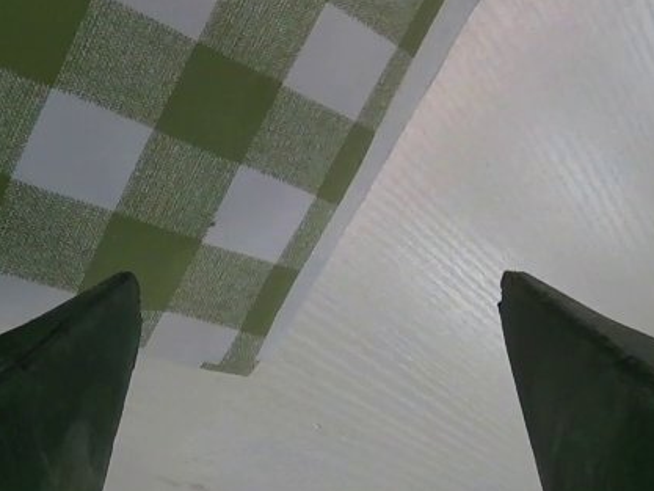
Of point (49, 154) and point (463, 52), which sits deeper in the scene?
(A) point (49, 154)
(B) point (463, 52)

(B) point (463, 52)

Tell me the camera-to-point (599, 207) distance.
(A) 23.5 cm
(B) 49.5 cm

(A) 23.5 cm

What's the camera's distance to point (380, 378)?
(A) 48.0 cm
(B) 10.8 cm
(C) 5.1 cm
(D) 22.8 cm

(D) 22.8 cm

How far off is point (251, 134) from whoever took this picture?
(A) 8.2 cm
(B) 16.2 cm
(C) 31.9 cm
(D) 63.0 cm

(B) 16.2 cm

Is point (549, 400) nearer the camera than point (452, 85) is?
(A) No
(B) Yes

(B) Yes

